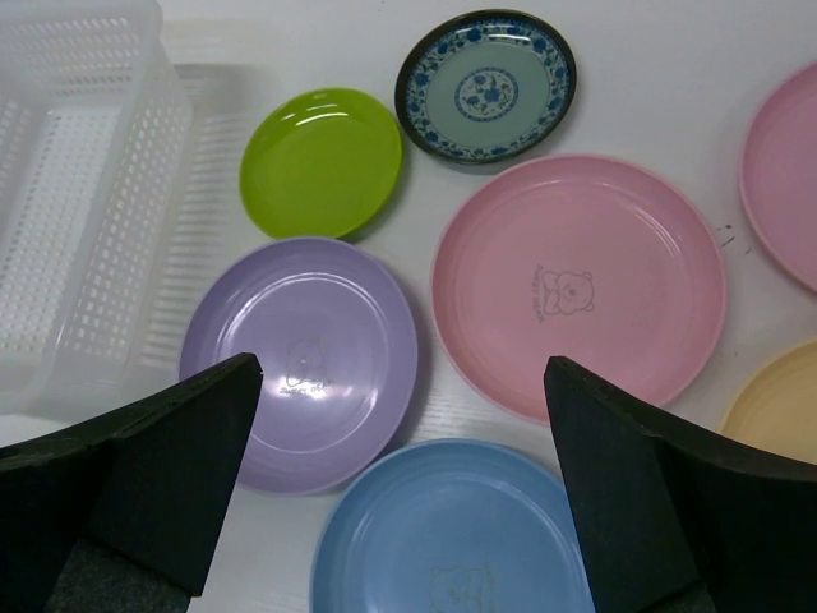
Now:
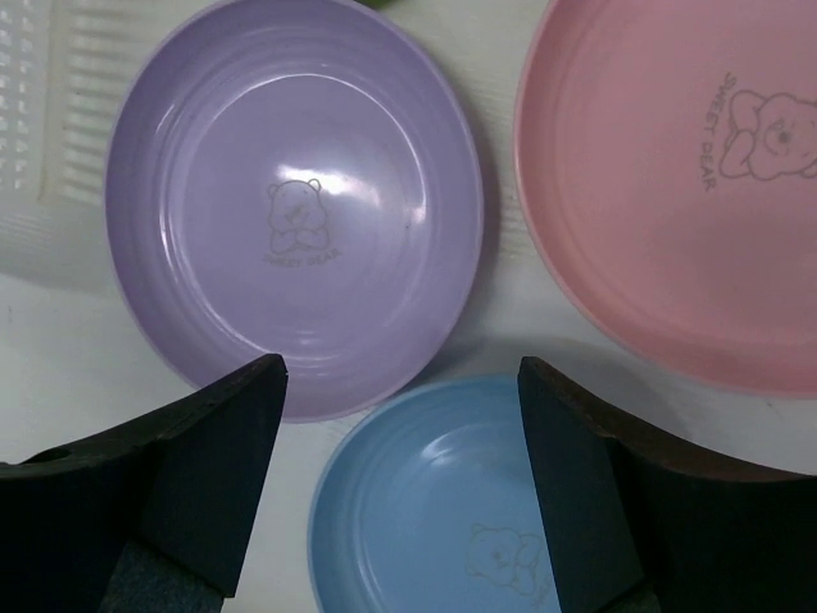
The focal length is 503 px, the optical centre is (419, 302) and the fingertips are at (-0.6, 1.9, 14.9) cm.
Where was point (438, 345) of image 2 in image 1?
[395, 425]
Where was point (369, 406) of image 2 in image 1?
[351, 473]
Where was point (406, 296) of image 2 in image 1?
[374, 400]
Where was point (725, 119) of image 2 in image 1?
[542, 285]
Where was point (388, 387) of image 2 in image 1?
[364, 461]
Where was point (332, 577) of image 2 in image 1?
out of view
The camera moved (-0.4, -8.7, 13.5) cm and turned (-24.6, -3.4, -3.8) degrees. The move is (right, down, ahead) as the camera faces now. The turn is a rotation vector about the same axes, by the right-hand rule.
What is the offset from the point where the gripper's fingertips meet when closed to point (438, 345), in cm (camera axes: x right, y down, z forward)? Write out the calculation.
Same point in image 1: (395, 425)
Lens distortion: small
Corrected for the turn = (395, 425) rotated by (24.6, 3.4, 3.8) degrees = (425, 205)
Disparity in y = 205 - 345 = -140 px
Pixels from centre = 205 - 302 = -97 px
Depth = (focal length * move down - pixels from centre * move ahead) / disparity = (503 * (-8.7) - (-97) * 13.5) / (-140) = (-4376.1 - (-1309.5)) / (-140) = -3066.6 / (-140) = 21.9 cm
Right of the camera = (x - centre x) * depth / focal length = (438 - 419) * 21.9 / 503 = 0.8 cm
Down from the camera = (y - centre y) * depth / focal length = (345 - 302) * 21.9 / 503 = 1.9 cm
From the fingertips = (right, down, depth) - fingertips = (0.8, 1.9, 21.9) - (-0.6, 1.9, 14.9) = (1.4, 0.0, 7.0) cm
Would the fingertips close on that exact spot? no
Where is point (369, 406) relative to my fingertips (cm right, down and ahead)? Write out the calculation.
Same point in image 1: (351, 473)
Lens distortion: small
Corrected for the turn = (351, 473) rotated by (24.6, 3.4, 3.8) degrees = (381, 247)
Disparity in y = 247 - 406 = -159 px
Pixels from centre = 247 - 302 = -55 px
Depth = (focal length * move down - pixels from centre * move ahead) / disparity = (503 * (-8.7) - (-55) * 13.5) / (-159) = (-4376.1 - (-742.5)) / (-159) = -3633.6 / (-159) = 22.9 cm
Right of the camera = (x - centre x) * depth / focal length = (369 - 419) * 22.9 / 503 = -2.3 cm
Down from the camera = (y - centre y) * depth / focal length = (406 - 302) * 22.9 / 503 = 4.7 cm
From the fingertips = (right, down, depth) - fingertips = (-2.3, 4.7, 22.9) - (-0.6, 1.9, 14.9) = (-1.7, 2.8, 8.0) cm
Would the fingertips close on that exact spot? no
